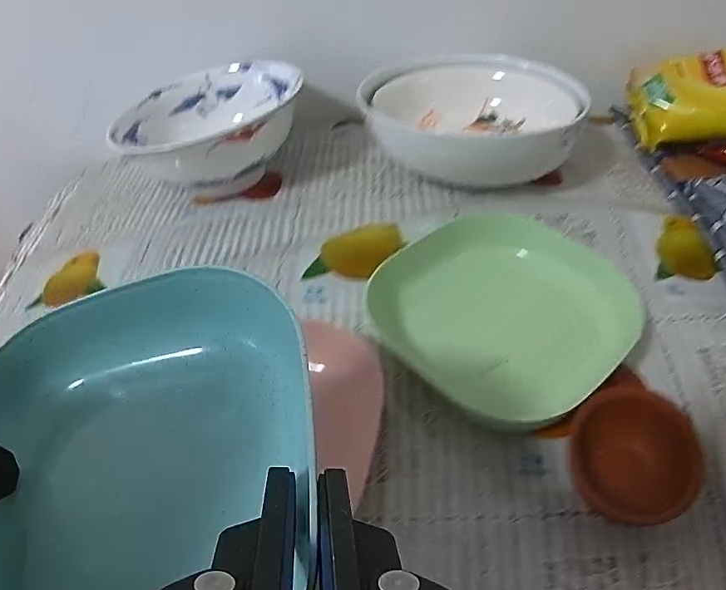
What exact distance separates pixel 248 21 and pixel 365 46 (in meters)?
0.12

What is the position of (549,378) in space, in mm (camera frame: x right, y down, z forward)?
(104, 44, 270)

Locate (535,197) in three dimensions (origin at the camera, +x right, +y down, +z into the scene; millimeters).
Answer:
(138, -80, 391)

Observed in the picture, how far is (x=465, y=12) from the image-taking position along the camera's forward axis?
45.2 cm

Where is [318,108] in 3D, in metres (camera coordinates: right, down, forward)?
(-0.044, -0.201, 0.525)

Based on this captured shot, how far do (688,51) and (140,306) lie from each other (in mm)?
597

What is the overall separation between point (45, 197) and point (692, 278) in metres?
0.72

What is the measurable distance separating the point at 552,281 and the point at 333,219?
0.17 m

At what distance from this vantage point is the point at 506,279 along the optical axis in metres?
0.33

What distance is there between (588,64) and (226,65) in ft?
1.25

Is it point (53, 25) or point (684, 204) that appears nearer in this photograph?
point (684, 204)

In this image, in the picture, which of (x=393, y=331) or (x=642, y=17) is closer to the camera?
(x=393, y=331)

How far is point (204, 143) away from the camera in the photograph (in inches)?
14.34

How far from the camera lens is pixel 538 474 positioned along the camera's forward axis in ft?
0.76

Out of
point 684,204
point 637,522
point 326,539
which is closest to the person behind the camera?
point 326,539

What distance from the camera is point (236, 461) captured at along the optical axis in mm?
140

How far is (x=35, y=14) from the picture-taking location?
1.396ft

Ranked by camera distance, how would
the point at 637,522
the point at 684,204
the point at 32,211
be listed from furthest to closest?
the point at 32,211 > the point at 684,204 > the point at 637,522

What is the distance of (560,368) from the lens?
274 mm

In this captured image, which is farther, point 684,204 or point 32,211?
point 32,211

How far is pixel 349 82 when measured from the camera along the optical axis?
506mm

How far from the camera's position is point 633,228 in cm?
35.3

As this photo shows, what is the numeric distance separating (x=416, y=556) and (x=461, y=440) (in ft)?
0.21
